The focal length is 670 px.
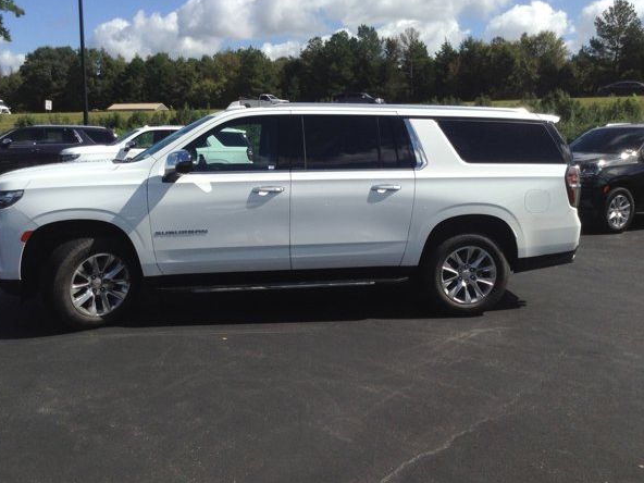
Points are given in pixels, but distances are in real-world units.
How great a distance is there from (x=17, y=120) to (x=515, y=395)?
149 ft

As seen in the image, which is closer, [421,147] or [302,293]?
[421,147]

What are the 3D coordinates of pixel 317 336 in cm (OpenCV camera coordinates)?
(-4, 82, 574)

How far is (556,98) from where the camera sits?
33.4m

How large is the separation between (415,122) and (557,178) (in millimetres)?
1483

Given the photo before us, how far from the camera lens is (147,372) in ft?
16.0

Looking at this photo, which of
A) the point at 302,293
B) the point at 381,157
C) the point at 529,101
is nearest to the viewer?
the point at 381,157

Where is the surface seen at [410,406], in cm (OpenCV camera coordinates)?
(57, 106, 430)

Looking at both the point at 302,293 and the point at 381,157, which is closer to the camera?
the point at 381,157

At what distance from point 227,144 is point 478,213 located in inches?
94.5

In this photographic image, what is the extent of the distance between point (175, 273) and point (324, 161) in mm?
1659

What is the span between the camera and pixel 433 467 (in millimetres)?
3536

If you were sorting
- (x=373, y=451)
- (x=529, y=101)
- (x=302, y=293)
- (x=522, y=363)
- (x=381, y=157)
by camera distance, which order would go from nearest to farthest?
(x=373, y=451) < (x=522, y=363) < (x=381, y=157) < (x=302, y=293) < (x=529, y=101)

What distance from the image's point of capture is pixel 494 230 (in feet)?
21.2

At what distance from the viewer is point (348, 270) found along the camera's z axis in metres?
6.16

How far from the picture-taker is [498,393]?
4.52 metres

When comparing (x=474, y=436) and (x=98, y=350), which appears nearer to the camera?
(x=474, y=436)

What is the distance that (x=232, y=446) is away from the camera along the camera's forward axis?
375 cm

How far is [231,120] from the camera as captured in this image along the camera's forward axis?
19.4 feet

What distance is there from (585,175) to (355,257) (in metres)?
6.72

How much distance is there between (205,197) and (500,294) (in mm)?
2931

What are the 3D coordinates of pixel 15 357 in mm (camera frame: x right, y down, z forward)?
(-2417, 914, 5236)

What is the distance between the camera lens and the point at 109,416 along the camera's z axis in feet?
13.6
